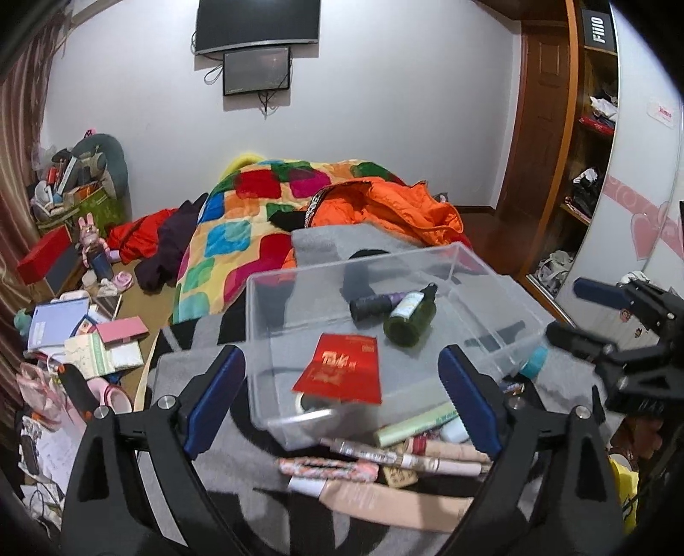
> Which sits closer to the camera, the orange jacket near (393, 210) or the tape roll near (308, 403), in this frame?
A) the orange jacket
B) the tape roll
B)
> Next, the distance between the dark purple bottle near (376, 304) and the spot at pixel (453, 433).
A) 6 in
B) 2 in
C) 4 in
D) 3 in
A)
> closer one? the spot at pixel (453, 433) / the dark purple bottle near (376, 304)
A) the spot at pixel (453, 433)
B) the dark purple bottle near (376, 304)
A)
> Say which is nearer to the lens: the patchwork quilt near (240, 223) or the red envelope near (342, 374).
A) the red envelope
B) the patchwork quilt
A)
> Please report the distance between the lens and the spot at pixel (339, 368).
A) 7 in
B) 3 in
A)
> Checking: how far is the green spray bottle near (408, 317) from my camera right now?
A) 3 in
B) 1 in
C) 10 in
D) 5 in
C)
